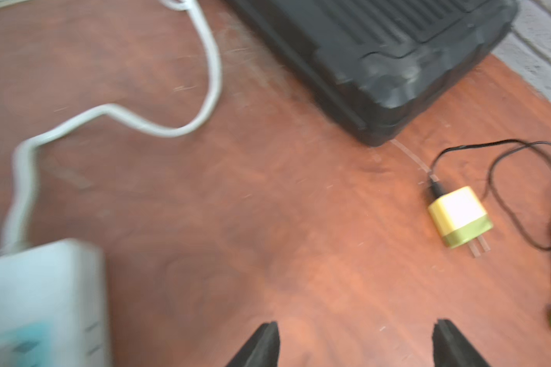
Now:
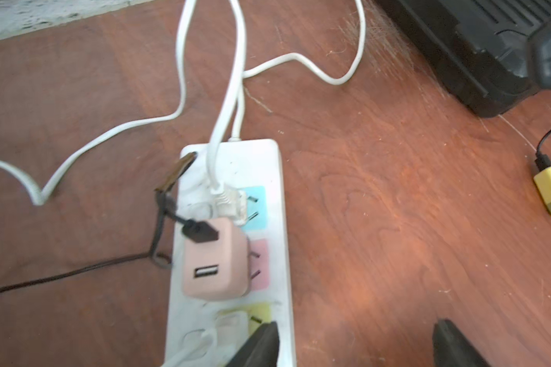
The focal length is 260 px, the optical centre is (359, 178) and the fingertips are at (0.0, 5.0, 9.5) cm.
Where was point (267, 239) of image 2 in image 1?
out of view
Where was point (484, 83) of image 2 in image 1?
[359, 114]
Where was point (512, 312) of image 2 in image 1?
out of view
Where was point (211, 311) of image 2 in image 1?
out of view
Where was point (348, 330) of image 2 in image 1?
out of view
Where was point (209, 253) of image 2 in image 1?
out of view
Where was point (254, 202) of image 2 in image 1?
[26, 352]
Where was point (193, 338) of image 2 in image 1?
out of view
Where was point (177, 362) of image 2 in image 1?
out of view
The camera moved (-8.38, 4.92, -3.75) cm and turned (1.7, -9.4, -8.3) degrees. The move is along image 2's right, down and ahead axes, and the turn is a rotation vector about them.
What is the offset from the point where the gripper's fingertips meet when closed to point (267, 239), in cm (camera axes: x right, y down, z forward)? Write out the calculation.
Match in image 1: out of view, so can't triangulate
Depth ≈ 19.6 cm
Right of the camera ≈ -6.9 cm
Down from the camera ≈ 4.3 cm
Offset = (right, down, depth) − fingertips = (-6.9, 4.3, 19.6) − (0.0, 5.0, 9.5) = (-6.9, -0.7, 10.1) cm
Would the fingertips close on that exact spot? no
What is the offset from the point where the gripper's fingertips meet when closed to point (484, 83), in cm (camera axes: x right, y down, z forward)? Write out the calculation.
Match in image 1: (359, 114)
Lens distortion: small
Corrected for the turn = (359, 114) rotated by (-1.7, 9.4, 8.3) degrees = (411, 125)
Shift in x = 411 − 484 = -73 px
Pixels from centre = 411 − 359 = 52 px
Depth = (focal length × move right − pixels from centre × move ahead) / shift = (260 × (-8.38) − 52 × (-3.75)) / (-73) = (-2178.8 − (-195)) / (-73) = -1983.8 / (-73) = 27.2 cm
Right of the camera ≈ 13.0 cm
Down from the camera ≈ -9.3 cm
Offset = (right, down, depth) − fingertips = (13.0, -9.3, 27.2) − (0.0, 5.0, 9.5) = (13.0, -14.3, 17.7) cm
Would the fingertips close on that exact spot? no
